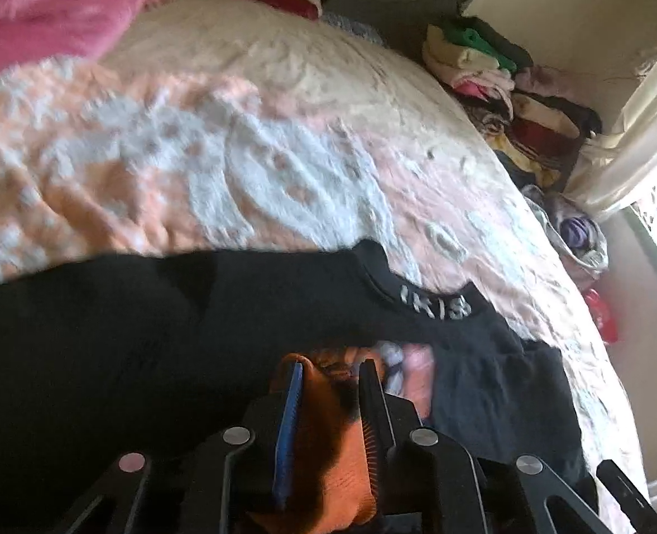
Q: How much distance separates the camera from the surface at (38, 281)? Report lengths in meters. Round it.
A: 0.14 m
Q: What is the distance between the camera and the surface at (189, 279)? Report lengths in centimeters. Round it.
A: 19 cm
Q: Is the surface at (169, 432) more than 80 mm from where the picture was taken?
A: Yes
